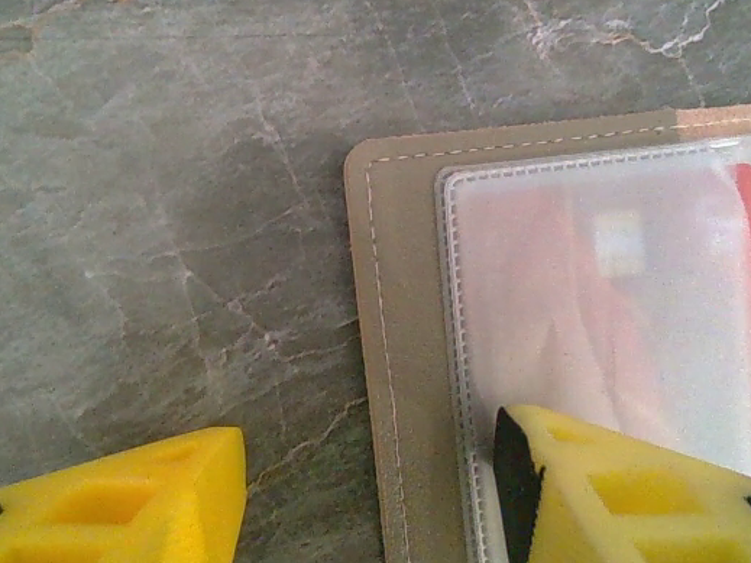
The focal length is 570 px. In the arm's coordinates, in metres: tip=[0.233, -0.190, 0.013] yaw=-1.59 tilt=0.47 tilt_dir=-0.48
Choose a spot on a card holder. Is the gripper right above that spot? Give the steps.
Card holder: at (404, 313)
Spot straight below the gripper: (362, 426)
Offset right in the picture ≈ 0.008 m
Offset up in the picture ≈ 0.020 m
Picture right, in the arm's axes = (cos(yaw), sin(yaw)) = (cos(-1.59), sin(-1.59)) = (-0.019, -1.000)
Picture up, in the arm's axes = (-sin(yaw), cos(yaw)) = (1.000, -0.019)
Move = offset right × picture right + offset up × picture up = 0.008 × (-0.019, -1.000) + 0.020 × (1.000, -0.019) = (0.020, -0.008) m
New position = tip + move = (0.233, -0.190) + (0.020, -0.008) = (0.253, -0.198) m
Distance to move = √(0.020² + (-0.008)²) = 0.022 m
Lined up (within 0.02 m)? 0.022 ≥ 0.02, so no
